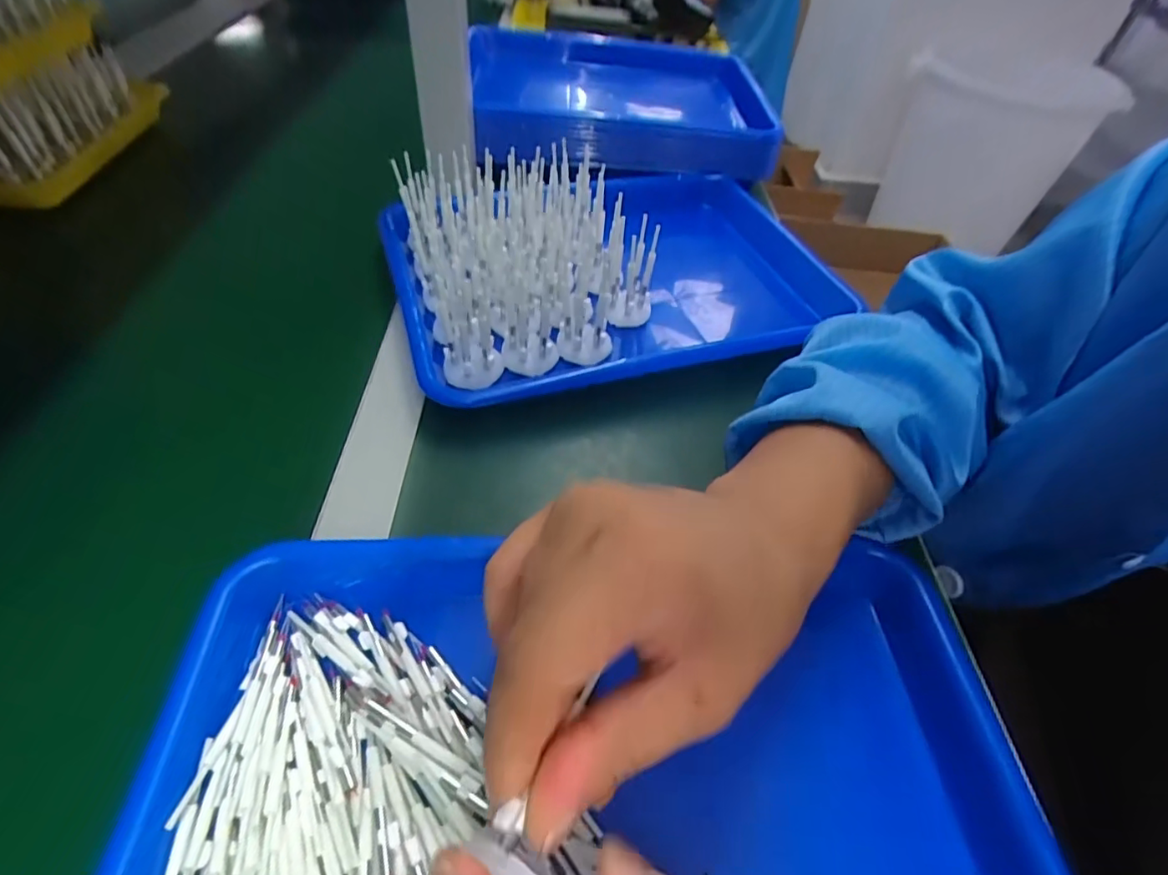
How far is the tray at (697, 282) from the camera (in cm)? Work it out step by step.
Opposite edges: (413, 370), (853, 291)
Actual size ≈ 33.7 cm
Apparent size = √((853 − 413)² + (370 − 291)²) = 447 px
Focal length ≈ 580 px
Depth = focal length × actual size ÷ apparent size = 580 × 33.7 ÷ 447 = 43.7 cm
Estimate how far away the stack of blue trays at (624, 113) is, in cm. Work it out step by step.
Opposite edges: (472, 91), (779, 119)
Actual size ≈ 33.8 cm
Apparent size = √((779 − 472)² + (119 − 91)²) = 308 px
Depth = focal length × actual size ÷ apparent size = 580 × 33.8 ÷ 308 = 63.6 cm
